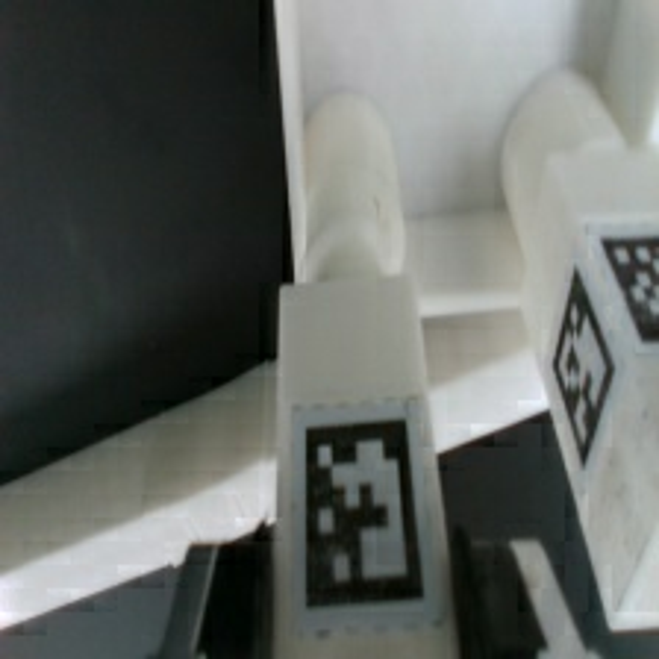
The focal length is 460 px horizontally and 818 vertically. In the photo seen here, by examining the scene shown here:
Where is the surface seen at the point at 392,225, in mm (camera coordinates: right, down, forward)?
(14, -13, 110)

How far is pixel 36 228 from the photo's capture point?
0.165m

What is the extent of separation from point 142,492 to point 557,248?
0.521ft

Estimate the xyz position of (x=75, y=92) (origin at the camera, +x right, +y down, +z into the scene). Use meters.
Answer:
(-0.081, -0.041, 0.146)

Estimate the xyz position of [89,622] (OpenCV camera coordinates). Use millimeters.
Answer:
(-136, 93, 259)

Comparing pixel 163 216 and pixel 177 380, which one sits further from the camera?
pixel 177 380

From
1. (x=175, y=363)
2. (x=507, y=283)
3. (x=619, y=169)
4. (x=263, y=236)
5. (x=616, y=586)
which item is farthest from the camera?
(x=175, y=363)

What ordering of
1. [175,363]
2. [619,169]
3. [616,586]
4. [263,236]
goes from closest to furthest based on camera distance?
[616,586] → [619,169] → [263,236] → [175,363]

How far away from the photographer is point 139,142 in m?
0.153

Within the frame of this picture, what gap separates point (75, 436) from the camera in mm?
206

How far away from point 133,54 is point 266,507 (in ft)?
0.333

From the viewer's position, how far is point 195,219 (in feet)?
0.543

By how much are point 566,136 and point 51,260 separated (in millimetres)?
173

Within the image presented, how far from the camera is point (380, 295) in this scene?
0.088 meters

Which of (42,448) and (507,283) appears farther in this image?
(42,448)

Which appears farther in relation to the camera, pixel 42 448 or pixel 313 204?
pixel 42 448

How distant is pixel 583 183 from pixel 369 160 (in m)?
0.057

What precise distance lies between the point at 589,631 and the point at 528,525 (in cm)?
8.7

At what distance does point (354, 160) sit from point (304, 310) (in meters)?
0.033

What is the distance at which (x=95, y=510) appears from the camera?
19.2 cm

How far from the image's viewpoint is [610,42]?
143 millimetres

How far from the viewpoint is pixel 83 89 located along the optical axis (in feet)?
0.478

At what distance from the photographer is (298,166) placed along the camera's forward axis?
11.1 centimetres
